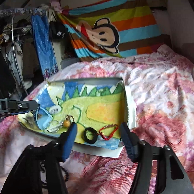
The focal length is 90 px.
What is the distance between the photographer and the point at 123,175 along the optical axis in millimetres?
102

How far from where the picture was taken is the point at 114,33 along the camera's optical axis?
1192 mm

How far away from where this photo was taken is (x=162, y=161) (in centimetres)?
4.6

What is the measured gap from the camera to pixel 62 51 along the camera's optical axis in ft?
4.461

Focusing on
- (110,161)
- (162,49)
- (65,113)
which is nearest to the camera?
(110,161)

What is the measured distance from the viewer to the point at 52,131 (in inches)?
8.82

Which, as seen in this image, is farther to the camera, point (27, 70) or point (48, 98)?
point (27, 70)

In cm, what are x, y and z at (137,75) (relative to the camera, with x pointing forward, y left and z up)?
(53.8, -25.5, 14.2)

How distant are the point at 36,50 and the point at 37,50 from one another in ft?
0.079

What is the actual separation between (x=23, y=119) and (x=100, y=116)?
0.915 feet

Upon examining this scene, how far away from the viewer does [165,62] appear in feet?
2.485

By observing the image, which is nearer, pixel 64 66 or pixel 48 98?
pixel 48 98

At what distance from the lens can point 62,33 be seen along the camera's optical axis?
3.434ft

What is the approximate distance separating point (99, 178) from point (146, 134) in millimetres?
130

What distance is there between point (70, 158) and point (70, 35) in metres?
1.403

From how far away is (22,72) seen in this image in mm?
775

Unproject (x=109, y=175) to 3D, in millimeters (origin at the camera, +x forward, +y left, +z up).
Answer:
(111, -21, -130)

